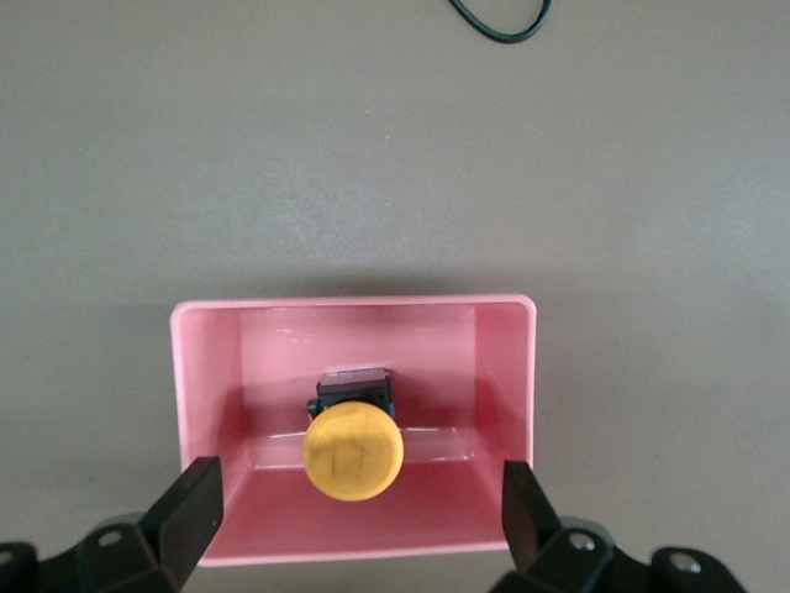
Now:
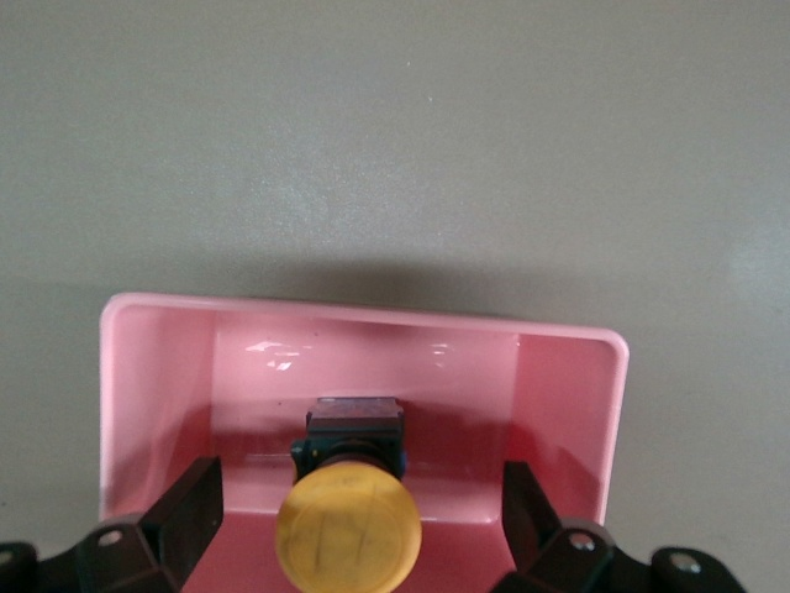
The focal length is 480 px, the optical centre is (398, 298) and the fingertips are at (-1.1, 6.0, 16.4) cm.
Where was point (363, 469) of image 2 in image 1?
[358, 405]
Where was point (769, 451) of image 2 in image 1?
[683, 382]
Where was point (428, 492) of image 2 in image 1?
[415, 438]
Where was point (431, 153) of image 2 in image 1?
[392, 177]
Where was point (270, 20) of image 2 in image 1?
[259, 89]
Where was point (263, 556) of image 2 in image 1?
[293, 495]
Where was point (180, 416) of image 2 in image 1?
[225, 394]
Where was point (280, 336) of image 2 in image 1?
[293, 328]
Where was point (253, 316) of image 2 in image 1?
[273, 312]
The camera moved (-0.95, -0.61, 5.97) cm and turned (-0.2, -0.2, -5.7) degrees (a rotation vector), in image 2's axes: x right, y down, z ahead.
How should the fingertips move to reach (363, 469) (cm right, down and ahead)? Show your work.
In image 1: (358, 405)
Lens distortion: small
With the camera's turn undone = (358, 405) rotated by (0.2, 0.2, 5.7) degrees = (349, 399)
Shift in y = 399 - 469 = -70 px
Pixels from centre = 399 - 298 = 101 px
Depth = (focal length * move down - pixels from centre * move ahead) / shift = (480 * (-0.61) - 101 * 5.97) / (-70) = (-292.8 - 602.97) / (-70) = -895.77 / (-70) = 12.8 cm
Right of the camera = (x - centre x) * depth / focal length = (363 - 398) * 12.8 / 480 = -0.9 cm
Down from the camera = (y - centre y) * depth / focal length = (469 - 298) * 12.8 / 480 = 4.6 cm
Offset = (right, down, depth) - fingertips = (-0.9, 4.6, 12.8) - (-1.1, 6.0, 16.4) = (0.2, -1.4, -3.6) cm
Would closing now pinch that exact spot? maybe
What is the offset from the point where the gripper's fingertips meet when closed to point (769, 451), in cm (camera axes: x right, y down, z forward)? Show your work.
In image 1: (683, 382)
Lens distortion: small
With the camera's turn undone = (683, 382) rotated by (0.2, 0.2, 5.7) degrees = (675, 408)
Shift in x = 675 - 769 = -94 px
Pixels from centre = 675 - 398 = 277 px
Depth = (focal length * move right - pixels from centre * move ahead) / shift = (480 * (-0.95) - 277 * 5.97) / (-94) = (-456 - 1653.69) / (-94) = -2109.69 / (-94) = 22.4 cm
Right of the camera: about 17.6 cm
Down from the camera: about 7.2 cm
Offset = (right, down, depth) - fingertips = (17.6, 7.2, 22.4) - (-1.1, 6.0, 16.4) = (18.7, 1.2, 6.0) cm
Would closing now pinch that exact spot? no
